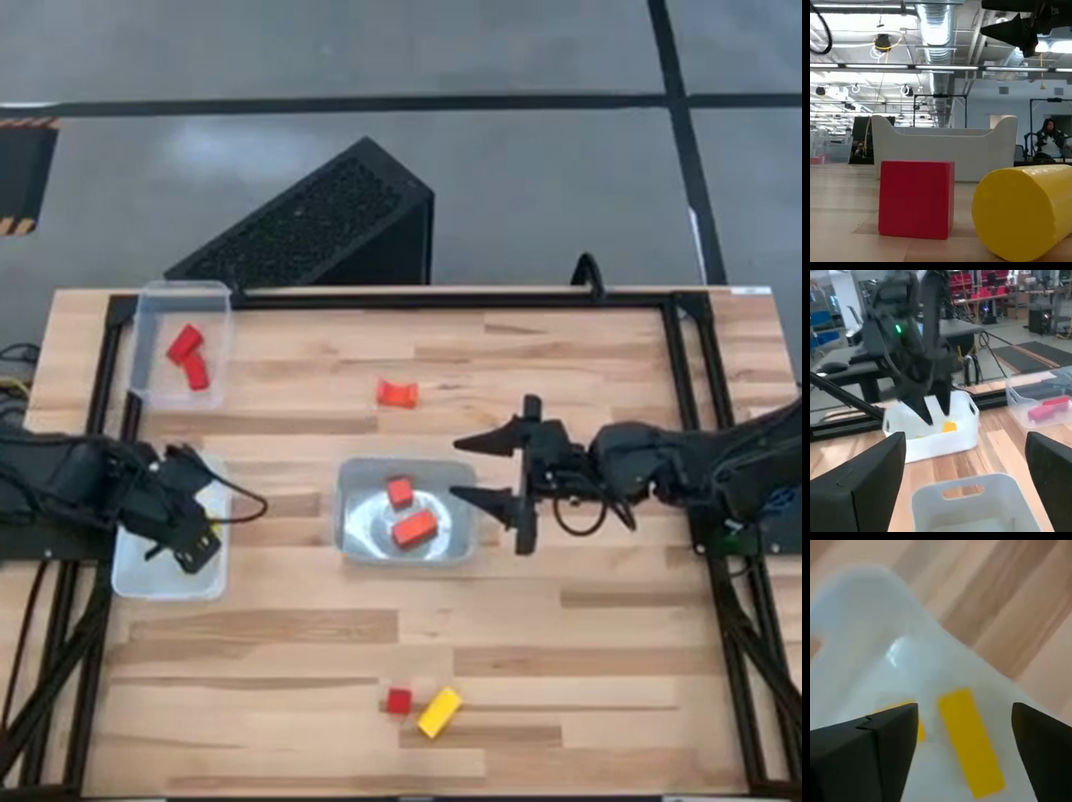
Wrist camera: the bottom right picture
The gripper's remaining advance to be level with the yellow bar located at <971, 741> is 2.2 inches.
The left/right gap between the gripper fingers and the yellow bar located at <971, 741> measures 0.4 inches right.
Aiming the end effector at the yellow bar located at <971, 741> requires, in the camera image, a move down.
